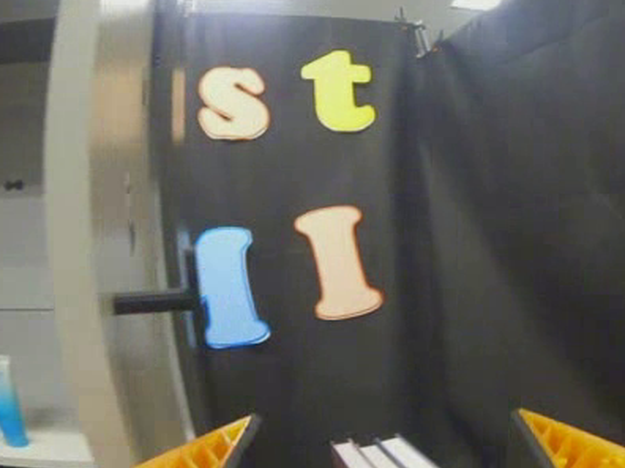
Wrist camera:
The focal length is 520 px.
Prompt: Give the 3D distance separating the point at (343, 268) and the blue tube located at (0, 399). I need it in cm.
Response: Roughly 71.1 cm.

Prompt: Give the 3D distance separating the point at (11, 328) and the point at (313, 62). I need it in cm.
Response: Roughly 85.1 cm.

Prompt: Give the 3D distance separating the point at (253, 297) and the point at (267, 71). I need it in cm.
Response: Roughly 53.9 cm.

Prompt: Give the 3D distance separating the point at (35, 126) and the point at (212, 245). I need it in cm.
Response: Roughly 41.8 cm.

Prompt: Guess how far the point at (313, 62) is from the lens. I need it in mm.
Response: Estimated at 1078 mm.

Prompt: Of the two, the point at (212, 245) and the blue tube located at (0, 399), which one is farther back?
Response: The point at (212, 245) is the farther one.

